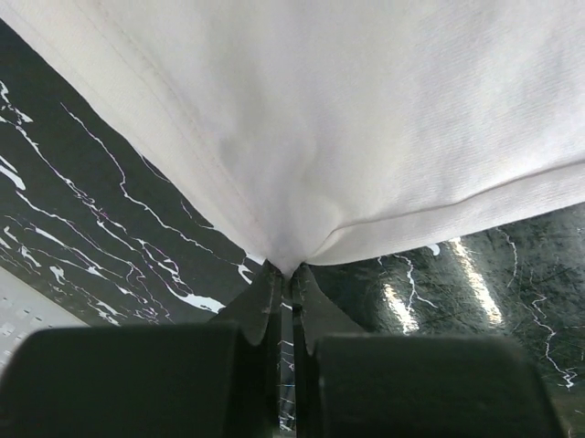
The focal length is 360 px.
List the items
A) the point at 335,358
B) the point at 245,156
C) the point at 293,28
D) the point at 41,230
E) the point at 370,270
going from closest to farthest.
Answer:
the point at 335,358, the point at 293,28, the point at 245,156, the point at 370,270, the point at 41,230

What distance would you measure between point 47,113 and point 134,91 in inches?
1.79

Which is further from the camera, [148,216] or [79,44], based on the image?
[148,216]

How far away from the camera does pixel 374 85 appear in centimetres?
9.3

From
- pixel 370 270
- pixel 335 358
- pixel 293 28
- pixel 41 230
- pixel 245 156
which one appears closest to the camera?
pixel 335 358

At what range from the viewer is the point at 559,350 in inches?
5.70

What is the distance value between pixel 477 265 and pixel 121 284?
7.44 inches

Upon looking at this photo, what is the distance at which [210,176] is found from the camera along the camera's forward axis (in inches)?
5.11

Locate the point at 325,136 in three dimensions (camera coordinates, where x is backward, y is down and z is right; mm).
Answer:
(-106, -26, 10)

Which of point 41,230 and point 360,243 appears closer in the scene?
point 360,243

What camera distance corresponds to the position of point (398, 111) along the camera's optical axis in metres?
0.096

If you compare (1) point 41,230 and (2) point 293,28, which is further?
(1) point 41,230

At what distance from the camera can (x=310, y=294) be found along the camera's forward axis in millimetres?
103

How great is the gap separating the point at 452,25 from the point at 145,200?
0.419 feet

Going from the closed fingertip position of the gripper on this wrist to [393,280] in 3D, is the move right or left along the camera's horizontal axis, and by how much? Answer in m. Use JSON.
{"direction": "right", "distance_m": 0.042}

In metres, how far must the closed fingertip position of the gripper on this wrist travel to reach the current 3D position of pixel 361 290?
0.033

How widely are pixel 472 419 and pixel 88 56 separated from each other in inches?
5.20

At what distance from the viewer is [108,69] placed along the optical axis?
11.2 cm

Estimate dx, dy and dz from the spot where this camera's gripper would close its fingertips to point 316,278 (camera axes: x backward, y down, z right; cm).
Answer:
(-0.7, 0.5, 1.2)

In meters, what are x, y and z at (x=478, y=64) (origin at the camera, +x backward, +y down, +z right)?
(-0.083, -0.037, 0.044)

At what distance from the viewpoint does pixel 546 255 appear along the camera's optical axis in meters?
0.115

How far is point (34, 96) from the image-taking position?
12.9 centimetres

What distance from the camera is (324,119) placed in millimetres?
103

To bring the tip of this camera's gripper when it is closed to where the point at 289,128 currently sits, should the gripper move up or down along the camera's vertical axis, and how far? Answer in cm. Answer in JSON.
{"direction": "up", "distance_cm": 4.8}

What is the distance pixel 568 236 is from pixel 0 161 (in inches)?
8.94

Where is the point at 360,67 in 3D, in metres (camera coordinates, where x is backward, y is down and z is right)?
(-0.091, -0.040, 0.017)

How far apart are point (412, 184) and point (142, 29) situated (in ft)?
0.299
